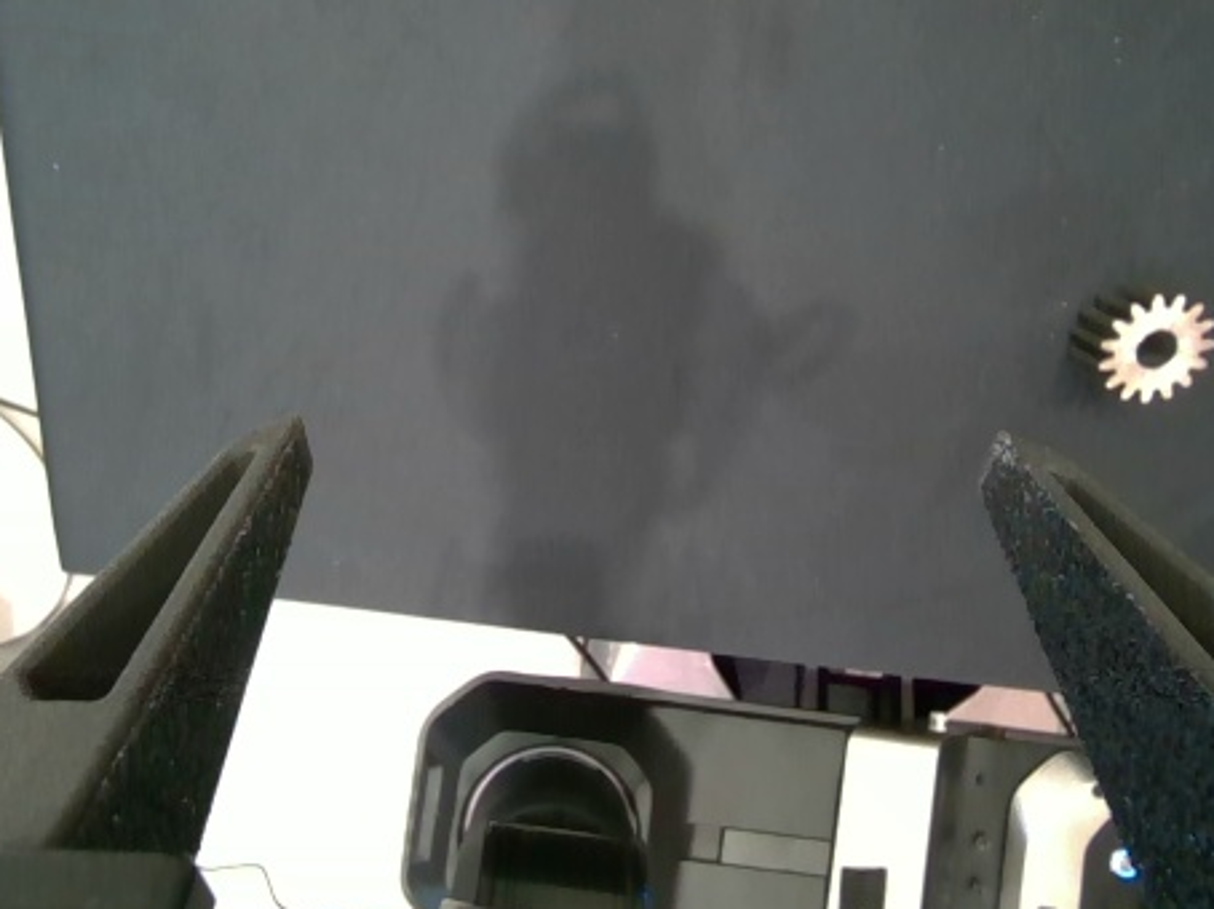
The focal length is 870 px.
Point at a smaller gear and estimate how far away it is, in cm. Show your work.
Location: (1143, 343)
Opposite edges: (1141, 298), (1141, 402)
Span in pixels = 402 - 298 = 104 px
True span ≈ 4.0 cm
Depth = focal length * true span / span in pixels = 870 * 4.0 / 104 = 33.5 cm
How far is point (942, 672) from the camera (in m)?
0.414
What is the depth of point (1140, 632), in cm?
8.9
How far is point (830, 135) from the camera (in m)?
0.326
